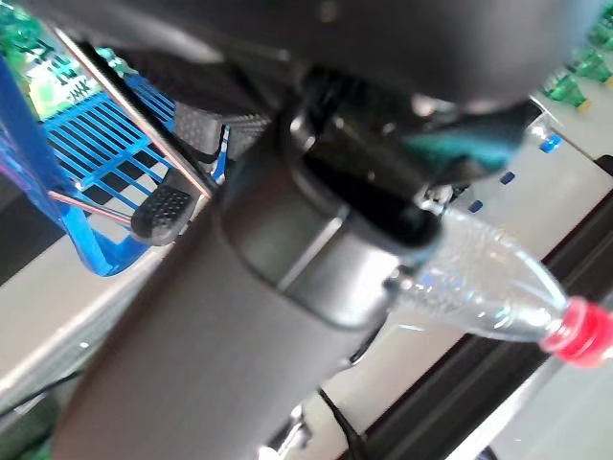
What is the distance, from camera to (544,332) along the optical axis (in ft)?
0.450

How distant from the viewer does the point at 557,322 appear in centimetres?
13.6

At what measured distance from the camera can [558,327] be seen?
5.39 inches

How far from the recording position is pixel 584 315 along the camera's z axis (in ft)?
0.449

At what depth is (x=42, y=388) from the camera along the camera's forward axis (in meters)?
0.391

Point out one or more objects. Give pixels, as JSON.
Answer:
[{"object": "basket", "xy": [86, 163]}, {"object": "bottle", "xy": [488, 288]}, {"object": "thin metal handles", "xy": [116, 96]}]

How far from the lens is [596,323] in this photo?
135mm

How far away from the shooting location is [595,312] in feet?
0.451
